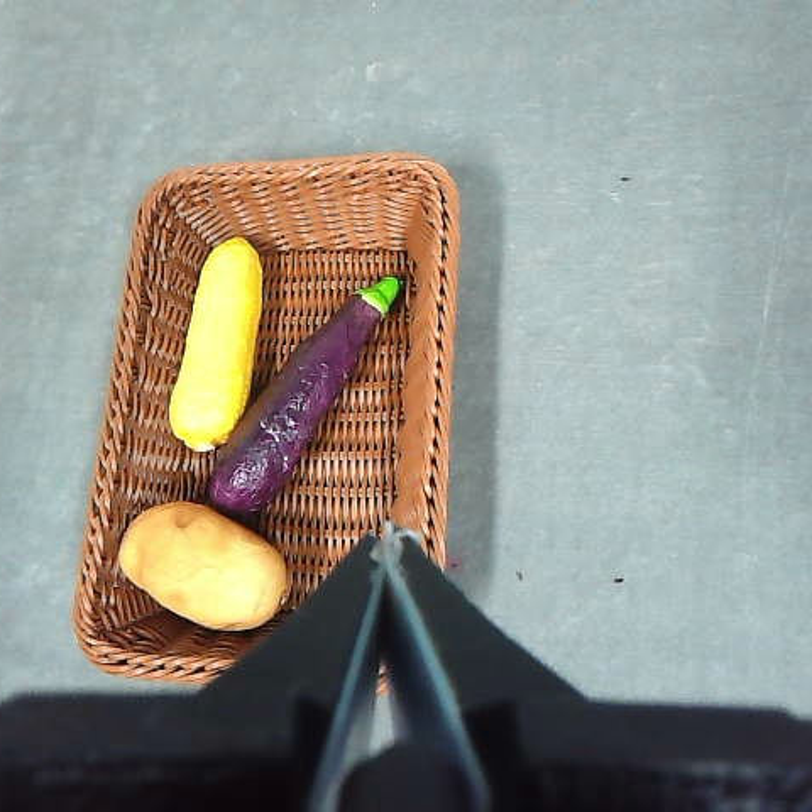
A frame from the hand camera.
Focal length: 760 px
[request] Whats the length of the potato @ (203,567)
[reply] around 9.0 cm
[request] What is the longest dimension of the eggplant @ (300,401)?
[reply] around 14.9 cm
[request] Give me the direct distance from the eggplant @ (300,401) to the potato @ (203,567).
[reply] around 10.0 cm
